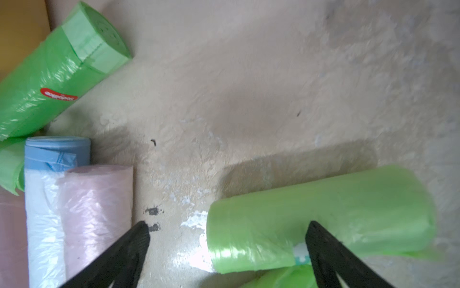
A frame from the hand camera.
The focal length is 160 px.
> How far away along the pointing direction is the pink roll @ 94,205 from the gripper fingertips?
35 millimeters
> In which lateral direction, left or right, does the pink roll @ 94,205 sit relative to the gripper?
left
